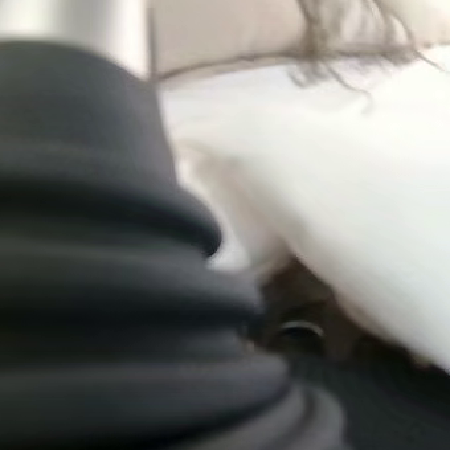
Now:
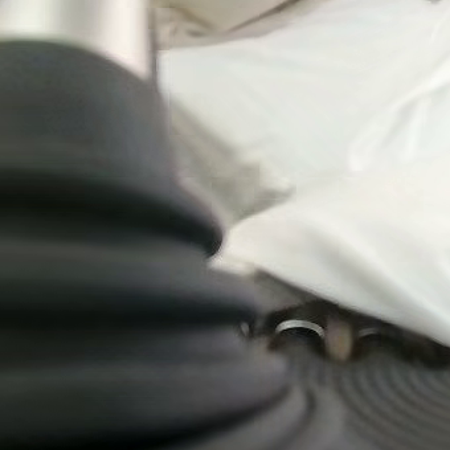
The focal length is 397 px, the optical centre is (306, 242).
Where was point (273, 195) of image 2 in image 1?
hidden
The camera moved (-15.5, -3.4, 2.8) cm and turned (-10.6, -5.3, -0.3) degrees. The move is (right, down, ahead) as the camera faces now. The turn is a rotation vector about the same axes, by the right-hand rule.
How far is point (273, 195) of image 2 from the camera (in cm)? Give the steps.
In image 1: hidden, so can't triangulate
Estimated depth ~ 40.4 cm
